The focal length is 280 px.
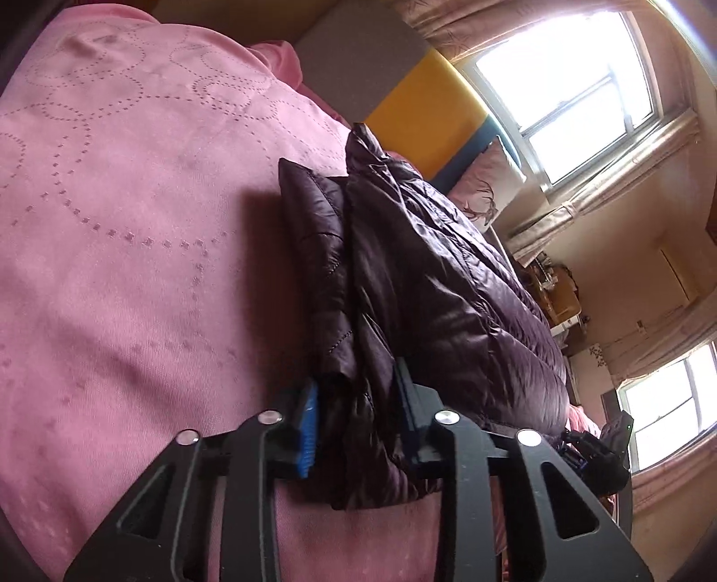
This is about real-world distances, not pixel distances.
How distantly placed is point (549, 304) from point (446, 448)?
2142mm

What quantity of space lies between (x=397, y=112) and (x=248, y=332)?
1.03 metres

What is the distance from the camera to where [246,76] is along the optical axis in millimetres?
241

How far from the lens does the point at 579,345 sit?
227.8cm

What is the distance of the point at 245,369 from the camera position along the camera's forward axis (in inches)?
4.15

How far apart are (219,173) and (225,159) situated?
1.8 cm

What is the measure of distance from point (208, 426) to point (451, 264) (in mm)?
130

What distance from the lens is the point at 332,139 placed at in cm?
30.5

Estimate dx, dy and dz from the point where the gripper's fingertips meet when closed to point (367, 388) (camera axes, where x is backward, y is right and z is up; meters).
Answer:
(0.025, 0.003, -0.001)

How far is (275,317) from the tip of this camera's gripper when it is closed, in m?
0.05

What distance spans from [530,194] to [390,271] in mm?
1852

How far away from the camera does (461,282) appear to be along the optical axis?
5.15 inches

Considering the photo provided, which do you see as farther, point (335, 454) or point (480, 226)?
point (480, 226)

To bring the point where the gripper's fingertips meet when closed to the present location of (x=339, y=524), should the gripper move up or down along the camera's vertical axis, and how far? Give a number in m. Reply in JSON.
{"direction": "down", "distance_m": 0.063}

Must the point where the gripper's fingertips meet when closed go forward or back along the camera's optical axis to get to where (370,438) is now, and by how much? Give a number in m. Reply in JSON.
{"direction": "back", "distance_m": 0.034}

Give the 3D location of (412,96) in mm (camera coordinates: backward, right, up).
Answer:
(-813, 196, 747)

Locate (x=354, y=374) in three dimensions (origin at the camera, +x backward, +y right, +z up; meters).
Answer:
(-0.105, -0.002, -0.029)

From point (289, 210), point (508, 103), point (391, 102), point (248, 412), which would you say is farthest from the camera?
point (508, 103)

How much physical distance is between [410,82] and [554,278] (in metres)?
1.88

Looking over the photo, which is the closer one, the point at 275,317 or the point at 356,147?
the point at 275,317

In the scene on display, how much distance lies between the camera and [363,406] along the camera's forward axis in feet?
0.33

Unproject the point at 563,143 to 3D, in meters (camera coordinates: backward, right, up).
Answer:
(-1.197, 1.301, 0.995)

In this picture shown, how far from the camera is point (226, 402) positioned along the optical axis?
0.09m

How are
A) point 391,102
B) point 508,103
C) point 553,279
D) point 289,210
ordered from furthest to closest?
1. point 553,279
2. point 508,103
3. point 391,102
4. point 289,210

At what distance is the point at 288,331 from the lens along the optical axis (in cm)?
13.2

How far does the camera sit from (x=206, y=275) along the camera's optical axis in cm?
11.4

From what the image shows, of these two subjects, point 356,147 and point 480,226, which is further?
point 480,226
